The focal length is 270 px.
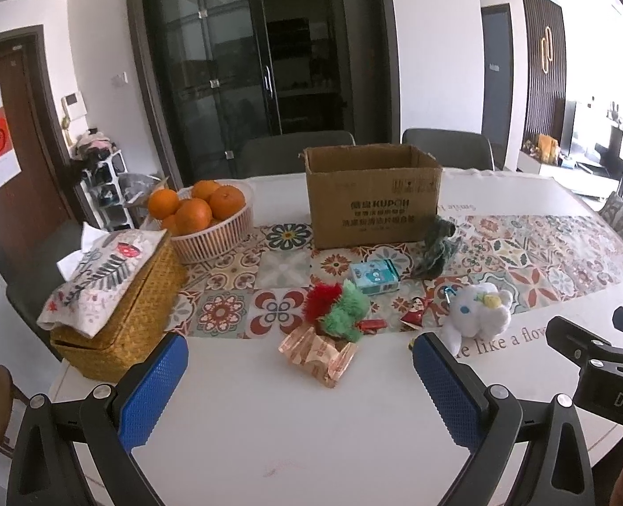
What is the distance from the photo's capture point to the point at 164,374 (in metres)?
0.082

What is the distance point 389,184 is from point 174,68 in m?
1.708

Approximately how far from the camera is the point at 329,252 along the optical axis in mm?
507

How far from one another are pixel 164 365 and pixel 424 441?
0.287 meters

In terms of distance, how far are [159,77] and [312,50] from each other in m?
1.029

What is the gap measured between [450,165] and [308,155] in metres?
0.580

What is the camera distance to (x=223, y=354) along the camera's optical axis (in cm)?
34.9

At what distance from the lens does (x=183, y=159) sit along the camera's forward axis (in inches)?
67.05

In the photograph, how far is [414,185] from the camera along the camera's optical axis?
42.6 centimetres

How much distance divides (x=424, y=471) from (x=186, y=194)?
736 millimetres

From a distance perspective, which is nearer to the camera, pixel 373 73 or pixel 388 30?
pixel 388 30

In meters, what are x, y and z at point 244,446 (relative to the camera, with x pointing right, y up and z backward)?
(-0.073, -0.218, -0.245)

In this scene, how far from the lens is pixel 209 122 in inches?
61.11

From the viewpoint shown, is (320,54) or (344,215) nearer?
(344,215)

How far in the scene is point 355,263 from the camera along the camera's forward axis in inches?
18.66

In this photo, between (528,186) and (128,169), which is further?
(128,169)

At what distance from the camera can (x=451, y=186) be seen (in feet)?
2.279

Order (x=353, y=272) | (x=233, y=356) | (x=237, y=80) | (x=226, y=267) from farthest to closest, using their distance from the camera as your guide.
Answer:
(x=237, y=80)
(x=226, y=267)
(x=353, y=272)
(x=233, y=356)

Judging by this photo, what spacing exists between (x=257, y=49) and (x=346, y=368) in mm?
1688

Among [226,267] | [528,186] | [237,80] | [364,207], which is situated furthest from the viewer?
[237,80]

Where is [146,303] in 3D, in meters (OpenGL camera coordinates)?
(-0.240, -0.074, -0.343)

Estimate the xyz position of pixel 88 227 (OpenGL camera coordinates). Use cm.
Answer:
(-33.4, 4.0, -30.8)

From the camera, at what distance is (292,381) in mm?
312
